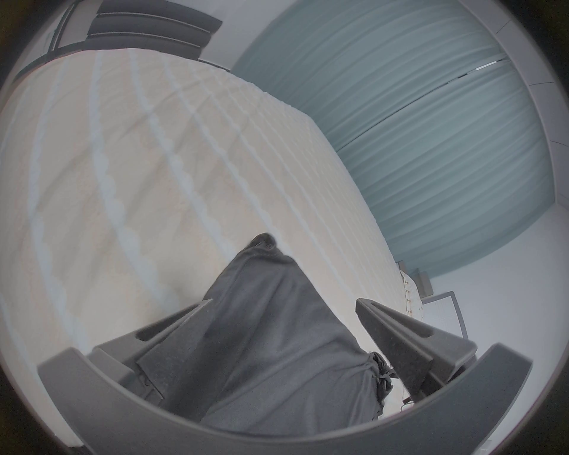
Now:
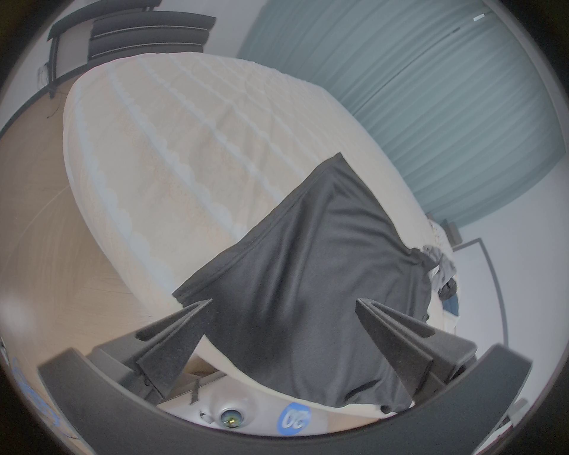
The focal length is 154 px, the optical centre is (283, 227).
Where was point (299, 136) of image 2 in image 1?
[207, 199]
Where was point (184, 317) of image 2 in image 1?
on the gripper
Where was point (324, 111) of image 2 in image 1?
[296, 146]
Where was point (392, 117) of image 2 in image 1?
[377, 160]
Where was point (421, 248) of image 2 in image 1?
hidden
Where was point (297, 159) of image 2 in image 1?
[170, 267]
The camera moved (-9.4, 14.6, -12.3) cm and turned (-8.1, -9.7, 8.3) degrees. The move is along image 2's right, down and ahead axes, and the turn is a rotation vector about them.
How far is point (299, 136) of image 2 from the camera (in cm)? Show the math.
Match in image 1: (207, 199)
Lens distortion: too large to triangulate
Estimated depth ≈ 29.0 cm
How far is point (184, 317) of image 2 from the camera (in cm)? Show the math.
Match in image 1: it moves with the camera, so can't triangulate
Estimated depth ≈ 6.5 cm
